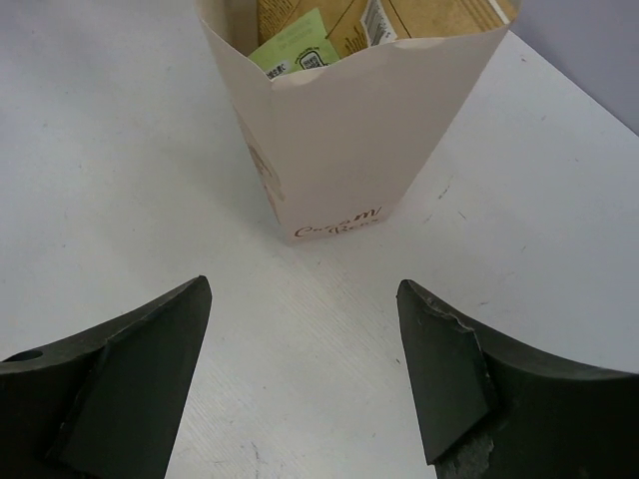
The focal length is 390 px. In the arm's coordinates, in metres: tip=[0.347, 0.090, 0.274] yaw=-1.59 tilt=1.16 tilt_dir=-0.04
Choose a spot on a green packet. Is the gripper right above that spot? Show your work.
Green packet: at (289, 46)
Where the gripper would land: (297, 330)
Gap right in the picture ~ -0.011 m
Gap up in the picture ~ 0.167 m
Picture right, in the arm's axes = (cos(yaw), sin(yaw)) = (cos(-1.59), sin(-1.59)) = (-0.019, -1.000)
Picture up, in the arm's axes = (-sin(yaw), cos(yaw)) = (1.000, -0.019)
Move = gap right * picture right + gap up * picture up = -0.011 * (-0.019, -1.000) + 0.167 * (1.000, -0.019) = (0.167, 0.008) m
Goal = tip + move = (0.347, 0.090) + (0.167, 0.008) = (0.514, 0.098) m
Length of the move = sqrt(0.167**2 + 0.008**2) = 0.167 m
Lined up (within 0.02 m)? 0.167 >= 0.02, so no
